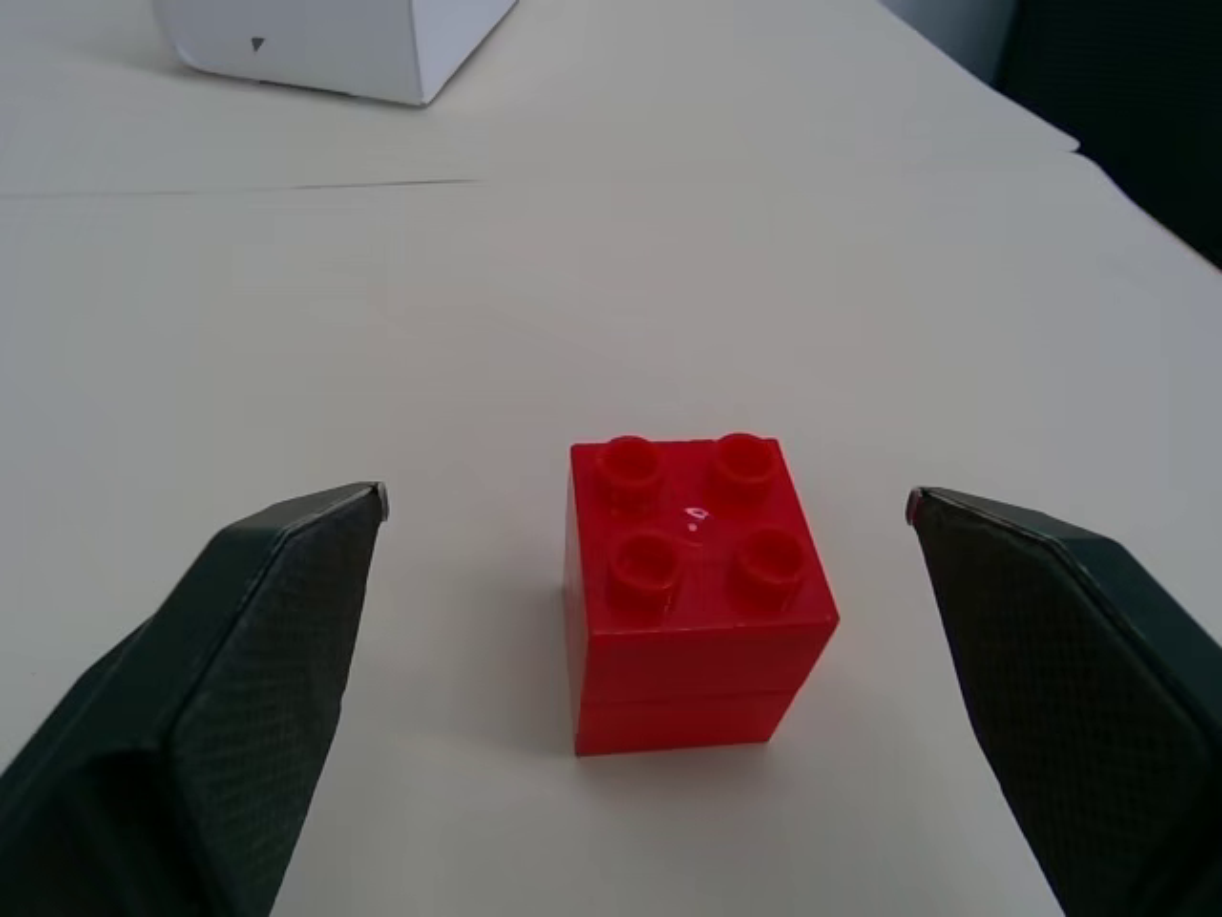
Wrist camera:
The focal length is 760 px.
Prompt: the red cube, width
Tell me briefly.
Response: For the red cube, the width is 3.4 centimeters.

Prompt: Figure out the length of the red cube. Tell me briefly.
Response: Along its longest axis, the red cube measures 4.8 centimeters.

